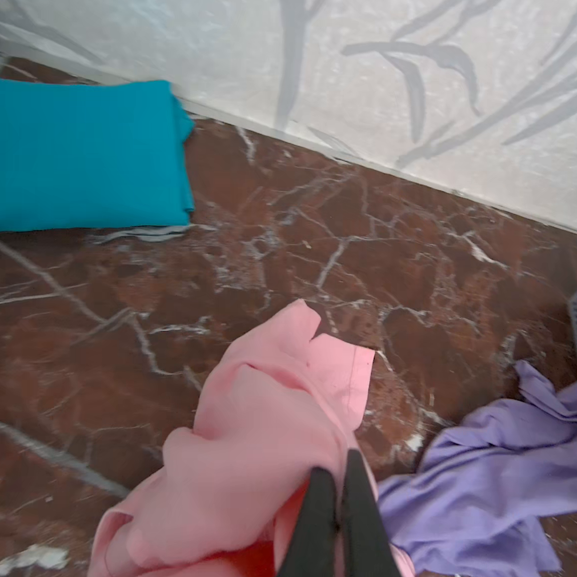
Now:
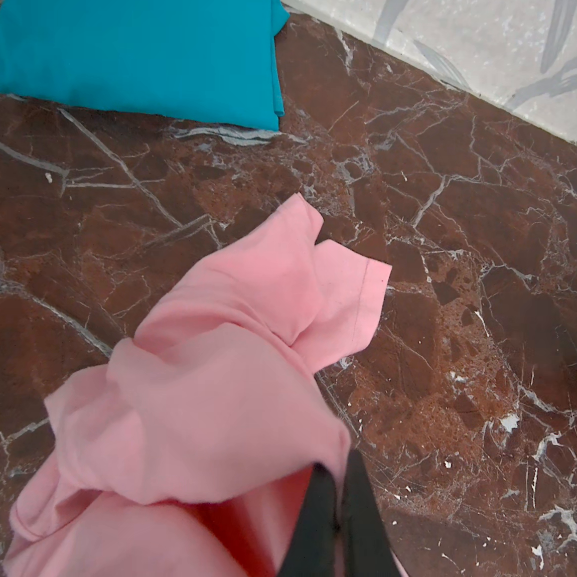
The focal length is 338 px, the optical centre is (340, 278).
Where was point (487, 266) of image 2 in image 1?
[385, 309]
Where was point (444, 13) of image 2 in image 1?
[327, 107]
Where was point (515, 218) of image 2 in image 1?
[407, 264]
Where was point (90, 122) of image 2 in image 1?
[13, 243]
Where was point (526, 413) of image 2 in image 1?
[428, 431]
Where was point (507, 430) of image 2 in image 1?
[413, 450]
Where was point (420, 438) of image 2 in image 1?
hidden
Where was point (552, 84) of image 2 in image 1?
[425, 150]
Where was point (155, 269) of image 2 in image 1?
[81, 365]
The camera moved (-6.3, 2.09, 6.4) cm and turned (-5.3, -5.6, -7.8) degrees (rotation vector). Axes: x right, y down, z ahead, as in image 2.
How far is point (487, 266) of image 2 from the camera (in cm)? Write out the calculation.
Match in image 1: (385, 309)
Lens distortion: small
With the camera's turn undone = (385, 309) rotated by (5.3, 5.6, 7.8) degrees = (416, 286)
Disparity in x = 416 - 487 = -71 px
Pixels from centre = 416 - 340 = 76 px
Depth = (focal length * move right - pixels from centre * move ahead) / disparity = (338 * (-6.3) - 76 * 6.4) / (-71) = (-2129.4 - 486.4) / (-71) = -2615.8 / (-71) = 36.8 cm
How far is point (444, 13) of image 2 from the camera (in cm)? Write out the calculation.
Match in image 1: (327, 107)
Lens distortion: small, but non-square pixels can throw off triangulation
Depth by eye ~ 40.5 cm
